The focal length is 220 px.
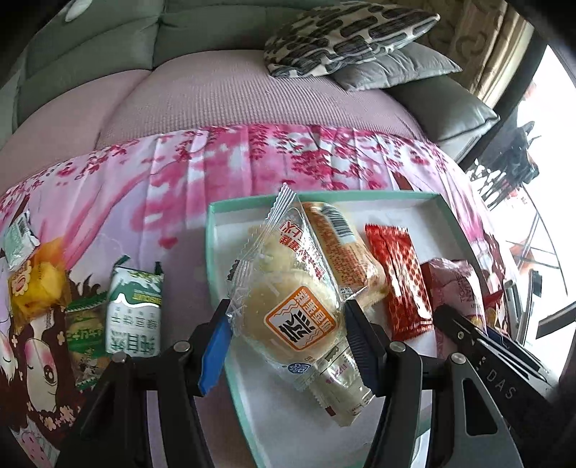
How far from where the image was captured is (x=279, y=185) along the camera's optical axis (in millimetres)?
223

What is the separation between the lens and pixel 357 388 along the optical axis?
115 millimetres

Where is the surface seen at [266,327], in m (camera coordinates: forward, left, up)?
(0.099, 0.010, -0.037)

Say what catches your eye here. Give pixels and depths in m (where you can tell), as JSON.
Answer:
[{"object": "clear packet", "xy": [341, 389]}, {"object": "green packet", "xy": [86, 335]}, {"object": "teal-rimmed white tray", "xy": [364, 196], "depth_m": 0.209}, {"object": "small green-white packet", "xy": [18, 237]}, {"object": "clear-wrapped round pastry", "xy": [288, 316]}, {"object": "yellow packet", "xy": [37, 287]}]

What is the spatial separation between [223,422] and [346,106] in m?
0.488

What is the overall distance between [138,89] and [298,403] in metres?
0.612

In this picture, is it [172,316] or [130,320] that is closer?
[130,320]

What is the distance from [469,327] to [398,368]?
95mm

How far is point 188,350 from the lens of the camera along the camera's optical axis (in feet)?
0.232

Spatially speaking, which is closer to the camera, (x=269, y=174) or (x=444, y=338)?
(x=444, y=338)

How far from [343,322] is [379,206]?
0.547 feet

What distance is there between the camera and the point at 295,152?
0.848 feet

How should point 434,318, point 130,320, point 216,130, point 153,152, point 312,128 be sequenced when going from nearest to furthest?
point 130,320 < point 434,318 < point 153,152 < point 216,130 < point 312,128

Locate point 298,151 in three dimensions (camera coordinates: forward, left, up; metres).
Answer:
(0.260, -0.014, 0.121)

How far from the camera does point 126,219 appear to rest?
0.173 m

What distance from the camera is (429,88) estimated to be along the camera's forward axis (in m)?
0.379

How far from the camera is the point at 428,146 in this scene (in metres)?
0.368

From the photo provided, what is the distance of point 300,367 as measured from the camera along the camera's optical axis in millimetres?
108
